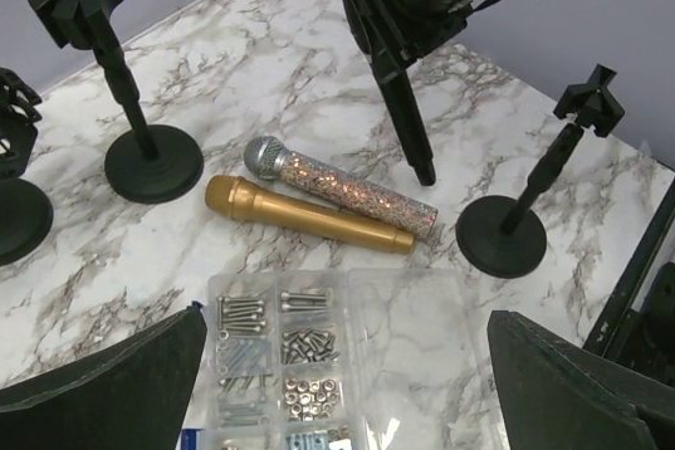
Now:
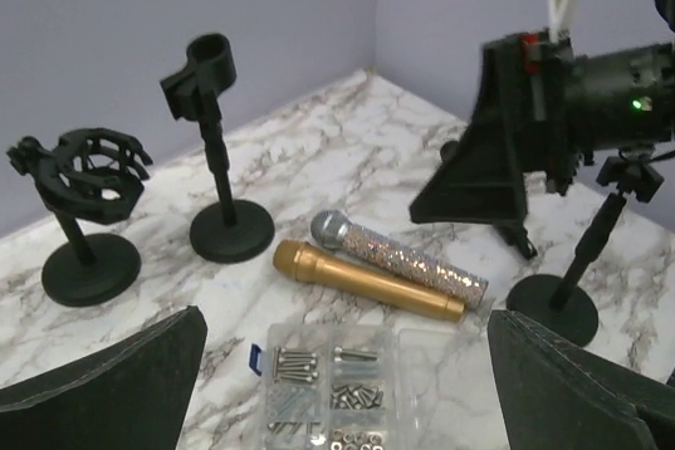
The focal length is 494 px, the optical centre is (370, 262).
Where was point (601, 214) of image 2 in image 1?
[556, 144]
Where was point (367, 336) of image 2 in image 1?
[314, 277]
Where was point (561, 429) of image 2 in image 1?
on the gripper
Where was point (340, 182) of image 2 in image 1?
[272, 97]
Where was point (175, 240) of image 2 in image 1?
[89, 179]
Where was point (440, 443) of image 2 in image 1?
[394, 381]
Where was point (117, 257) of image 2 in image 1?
[23, 205]
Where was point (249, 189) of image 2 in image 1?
[168, 109]
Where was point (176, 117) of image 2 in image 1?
[60, 44]
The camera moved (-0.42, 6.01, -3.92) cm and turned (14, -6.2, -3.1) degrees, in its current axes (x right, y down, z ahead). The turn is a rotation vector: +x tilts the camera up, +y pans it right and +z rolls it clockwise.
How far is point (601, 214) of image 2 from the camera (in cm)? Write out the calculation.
In image 1: (556, 144)
Lens distortion: small
Without the rotation = (556, 144) rotated by (-14, 6.2, 3.1) degrees = (617, 276)
Disparity in y = 276 − 214 = 62 px
Pixels from centre = 276 − 262 = 14 px
Depth = (focal length × move down − pixels from centre × move ahead) ÷ disparity = (494 × 6.01 − 14 × (-3.92)) ÷ 62 = (2968.94 − (-54.88)) ÷ 62 = 3023.82 ÷ 62 = 48.8 cm
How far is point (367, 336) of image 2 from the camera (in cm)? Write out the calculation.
In image 1: (314, 277)
Lens distortion: small
Without the rotation = (314, 277) rotated by (-14, 6.2, 3.1) degrees = (363, 399)
Disparity in y = 399 − 336 = 63 px
Pixels from centre = 399 − 262 = 137 px
Depth = (focal length × move down − pixels from centre × move ahead) ÷ disparity = (494 × 6.01 − 137 × (-3.92)) ÷ 63 = (2968.94 − (-537.04)) ÷ 63 = 3505.98 ÷ 63 = 55.7 cm
